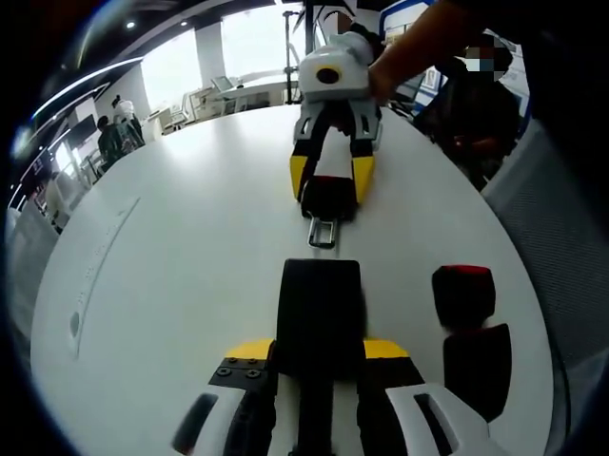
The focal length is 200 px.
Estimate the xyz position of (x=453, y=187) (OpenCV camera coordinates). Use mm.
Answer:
(202, -81, 237)

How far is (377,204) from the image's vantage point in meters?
0.210

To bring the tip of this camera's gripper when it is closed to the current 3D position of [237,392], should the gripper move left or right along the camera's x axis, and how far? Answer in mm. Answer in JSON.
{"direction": "left", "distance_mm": 32}

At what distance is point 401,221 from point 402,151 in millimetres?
181

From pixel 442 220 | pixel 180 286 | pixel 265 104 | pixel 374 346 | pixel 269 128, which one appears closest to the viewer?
pixel 374 346

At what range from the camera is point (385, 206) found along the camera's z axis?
0.208m

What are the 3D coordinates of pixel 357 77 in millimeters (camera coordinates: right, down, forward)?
(44, -172, 154)

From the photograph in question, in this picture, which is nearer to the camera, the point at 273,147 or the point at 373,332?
the point at 373,332

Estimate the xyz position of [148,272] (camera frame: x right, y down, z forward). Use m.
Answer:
(-0.180, 0.032, 0.163)

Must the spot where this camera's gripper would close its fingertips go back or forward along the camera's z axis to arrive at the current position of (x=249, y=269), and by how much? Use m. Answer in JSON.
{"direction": "forward", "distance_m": 0.049}

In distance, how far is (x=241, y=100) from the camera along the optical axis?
5.387ft

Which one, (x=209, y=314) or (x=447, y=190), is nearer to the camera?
(x=209, y=314)

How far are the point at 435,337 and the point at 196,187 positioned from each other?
331 mm

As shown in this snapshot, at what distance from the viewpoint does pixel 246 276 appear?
16.0 centimetres

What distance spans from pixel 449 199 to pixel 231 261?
10.46 inches

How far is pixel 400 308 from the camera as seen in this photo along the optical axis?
0.139 m

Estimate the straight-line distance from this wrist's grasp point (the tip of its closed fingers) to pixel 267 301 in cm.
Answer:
5.2

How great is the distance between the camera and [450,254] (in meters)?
0.167

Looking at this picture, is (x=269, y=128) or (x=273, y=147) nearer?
(x=273, y=147)

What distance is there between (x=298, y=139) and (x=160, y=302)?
0.222 meters

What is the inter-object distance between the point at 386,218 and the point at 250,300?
5.95 inches

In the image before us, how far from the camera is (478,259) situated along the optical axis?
0.526 feet

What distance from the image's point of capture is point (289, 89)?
4.537ft

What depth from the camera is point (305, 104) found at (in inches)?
8.12

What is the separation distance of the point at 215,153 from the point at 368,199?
29.5cm

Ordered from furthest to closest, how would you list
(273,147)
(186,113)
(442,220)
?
(186,113)
(273,147)
(442,220)

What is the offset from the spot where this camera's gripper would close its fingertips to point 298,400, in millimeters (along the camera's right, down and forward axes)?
(-14, 43, -14)
